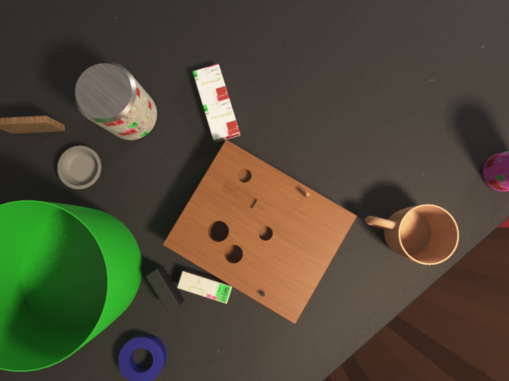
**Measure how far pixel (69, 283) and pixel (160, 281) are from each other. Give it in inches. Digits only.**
5

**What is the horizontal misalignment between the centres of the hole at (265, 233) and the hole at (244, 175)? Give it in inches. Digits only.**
3

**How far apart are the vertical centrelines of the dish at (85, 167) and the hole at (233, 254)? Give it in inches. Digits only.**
10

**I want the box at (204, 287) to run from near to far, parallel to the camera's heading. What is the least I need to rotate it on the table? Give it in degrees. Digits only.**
73

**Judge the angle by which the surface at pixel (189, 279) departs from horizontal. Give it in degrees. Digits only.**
0

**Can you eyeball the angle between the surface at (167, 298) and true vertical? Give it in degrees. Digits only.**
90

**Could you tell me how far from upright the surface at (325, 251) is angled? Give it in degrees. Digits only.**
90

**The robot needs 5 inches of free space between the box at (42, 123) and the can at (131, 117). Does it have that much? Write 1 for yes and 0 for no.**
0

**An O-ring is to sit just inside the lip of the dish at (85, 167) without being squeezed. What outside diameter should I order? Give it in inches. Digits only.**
2

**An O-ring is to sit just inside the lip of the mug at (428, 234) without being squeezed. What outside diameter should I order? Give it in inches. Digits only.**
3

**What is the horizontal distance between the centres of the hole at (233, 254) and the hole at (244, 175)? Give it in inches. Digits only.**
4

